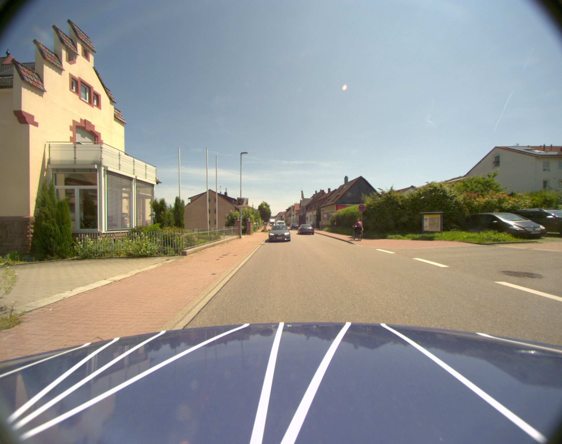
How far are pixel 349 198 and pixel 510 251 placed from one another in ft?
88.2

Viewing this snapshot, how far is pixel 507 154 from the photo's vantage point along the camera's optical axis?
32.8 meters

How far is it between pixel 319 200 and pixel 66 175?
43.8 metres

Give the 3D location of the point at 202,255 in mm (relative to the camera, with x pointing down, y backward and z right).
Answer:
(1545, -9612, -3883)

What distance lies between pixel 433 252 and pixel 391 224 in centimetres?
656

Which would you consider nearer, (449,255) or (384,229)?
(449,255)

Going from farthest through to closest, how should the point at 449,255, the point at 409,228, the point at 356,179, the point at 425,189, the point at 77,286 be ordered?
the point at 356,179, the point at 409,228, the point at 425,189, the point at 449,255, the point at 77,286

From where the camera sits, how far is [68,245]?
8.96 metres

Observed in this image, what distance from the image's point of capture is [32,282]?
230 inches

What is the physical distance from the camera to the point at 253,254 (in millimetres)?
10605

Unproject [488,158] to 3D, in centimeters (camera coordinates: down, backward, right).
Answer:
(-1186, -3587, 3746)

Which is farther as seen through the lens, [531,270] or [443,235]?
[443,235]

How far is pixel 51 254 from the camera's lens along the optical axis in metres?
9.04

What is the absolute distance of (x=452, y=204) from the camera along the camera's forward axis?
1451 centimetres

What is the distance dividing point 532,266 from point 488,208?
11.5 meters

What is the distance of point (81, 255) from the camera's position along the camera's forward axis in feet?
29.2

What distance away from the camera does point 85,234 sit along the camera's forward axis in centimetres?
994

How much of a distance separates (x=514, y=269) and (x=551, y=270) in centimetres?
85

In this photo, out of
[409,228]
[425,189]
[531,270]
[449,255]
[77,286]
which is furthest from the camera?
[409,228]

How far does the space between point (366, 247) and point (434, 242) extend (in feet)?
13.9

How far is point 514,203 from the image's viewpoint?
15.1 metres

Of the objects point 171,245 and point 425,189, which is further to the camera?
point 425,189

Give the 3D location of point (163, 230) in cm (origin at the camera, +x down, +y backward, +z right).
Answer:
(34, -982, -592)
